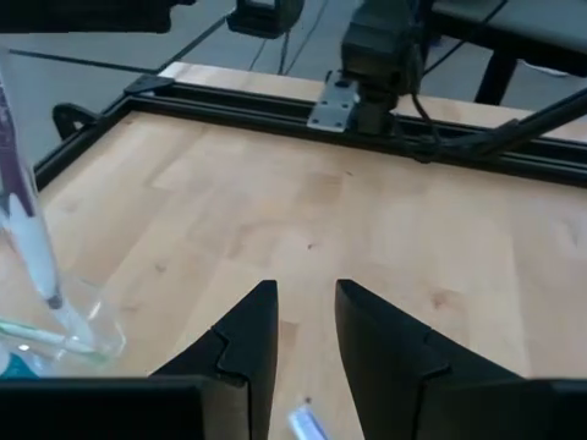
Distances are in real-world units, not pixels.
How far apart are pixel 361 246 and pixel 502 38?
1.794ft

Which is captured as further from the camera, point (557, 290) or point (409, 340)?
point (557, 290)

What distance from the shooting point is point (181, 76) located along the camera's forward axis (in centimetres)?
65.3

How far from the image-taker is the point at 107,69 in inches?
99.22

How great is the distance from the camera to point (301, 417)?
285 mm

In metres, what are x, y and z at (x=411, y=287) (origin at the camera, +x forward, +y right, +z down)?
(0.374, 0.109, 0.063)

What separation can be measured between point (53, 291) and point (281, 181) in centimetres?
31.8

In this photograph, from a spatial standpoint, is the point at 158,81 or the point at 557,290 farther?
the point at 158,81

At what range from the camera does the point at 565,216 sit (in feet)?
1.47

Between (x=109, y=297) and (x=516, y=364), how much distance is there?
35.0 cm

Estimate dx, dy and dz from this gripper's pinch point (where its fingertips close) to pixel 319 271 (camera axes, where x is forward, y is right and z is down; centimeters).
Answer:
(27.3, 2.2, 3.0)

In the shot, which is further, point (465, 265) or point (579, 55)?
point (579, 55)

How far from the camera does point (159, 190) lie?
461 millimetres

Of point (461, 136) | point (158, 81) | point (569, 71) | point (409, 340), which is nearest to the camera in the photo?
point (409, 340)

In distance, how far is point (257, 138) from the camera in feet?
1.78

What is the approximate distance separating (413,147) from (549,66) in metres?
0.37

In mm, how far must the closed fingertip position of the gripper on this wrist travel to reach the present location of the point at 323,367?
228

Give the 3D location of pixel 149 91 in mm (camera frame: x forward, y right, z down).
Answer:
(596, -221, -198)

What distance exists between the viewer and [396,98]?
49.9cm

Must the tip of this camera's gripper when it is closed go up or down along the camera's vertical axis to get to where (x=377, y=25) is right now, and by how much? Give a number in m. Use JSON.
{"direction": "up", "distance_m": 0.237}

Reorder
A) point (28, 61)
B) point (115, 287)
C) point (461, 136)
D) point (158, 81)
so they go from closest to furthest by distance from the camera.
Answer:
point (115, 287) → point (461, 136) → point (158, 81) → point (28, 61)

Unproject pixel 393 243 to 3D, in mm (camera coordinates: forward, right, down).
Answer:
(412, 101, 24)

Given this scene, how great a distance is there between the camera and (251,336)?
7.2 centimetres

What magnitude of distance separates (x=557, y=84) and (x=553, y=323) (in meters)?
2.47

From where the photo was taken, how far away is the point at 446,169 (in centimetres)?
50.3

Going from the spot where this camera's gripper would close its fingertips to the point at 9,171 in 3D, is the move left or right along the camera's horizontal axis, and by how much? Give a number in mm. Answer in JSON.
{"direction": "left", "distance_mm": 120}

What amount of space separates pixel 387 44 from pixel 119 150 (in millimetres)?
358
